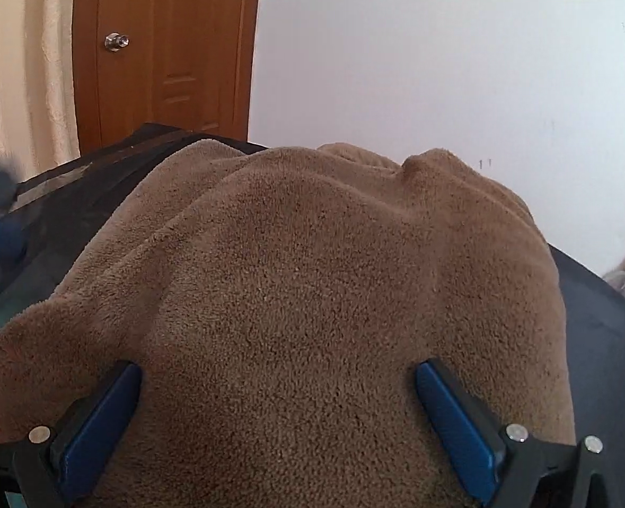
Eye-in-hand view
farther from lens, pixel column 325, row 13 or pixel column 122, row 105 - pixel column 325, row 13
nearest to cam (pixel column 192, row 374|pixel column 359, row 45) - pixel column 192, row 374
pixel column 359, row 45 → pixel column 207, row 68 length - 0.72 meters
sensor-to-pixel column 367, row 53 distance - 1.29 meters
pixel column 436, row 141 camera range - 1.34 meters
